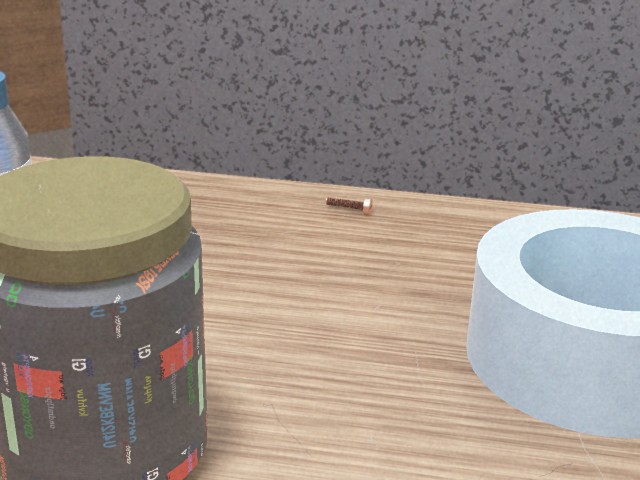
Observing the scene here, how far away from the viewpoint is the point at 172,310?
0.314 metres

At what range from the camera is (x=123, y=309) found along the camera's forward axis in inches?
11.82

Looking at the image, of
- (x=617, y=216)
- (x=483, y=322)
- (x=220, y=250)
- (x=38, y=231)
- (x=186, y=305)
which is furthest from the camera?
(x=220, y=250)

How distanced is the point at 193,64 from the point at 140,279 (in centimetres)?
66.5

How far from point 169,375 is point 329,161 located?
2.140 feet

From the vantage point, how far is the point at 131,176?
33.5cm

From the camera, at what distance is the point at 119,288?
300 mm

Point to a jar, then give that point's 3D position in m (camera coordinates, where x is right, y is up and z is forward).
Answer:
(100, 323), at (-0.068, -0.026, 0.299)

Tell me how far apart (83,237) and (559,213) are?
0.250 metres

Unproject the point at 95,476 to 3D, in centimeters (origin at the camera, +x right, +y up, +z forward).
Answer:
(-7.6, -8.0, 32.5)

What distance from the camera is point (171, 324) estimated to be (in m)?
0.316

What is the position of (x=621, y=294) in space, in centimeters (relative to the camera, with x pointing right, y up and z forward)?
(14.3, -2.6, 45.7)

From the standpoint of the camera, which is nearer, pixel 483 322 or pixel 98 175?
pixel 98 175

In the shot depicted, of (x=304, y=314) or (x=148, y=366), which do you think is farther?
(x=304, y=314)

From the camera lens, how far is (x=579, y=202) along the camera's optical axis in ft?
3.068

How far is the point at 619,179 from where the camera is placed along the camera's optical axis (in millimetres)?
918

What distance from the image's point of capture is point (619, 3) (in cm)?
84.6

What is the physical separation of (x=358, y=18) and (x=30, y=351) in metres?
0.648
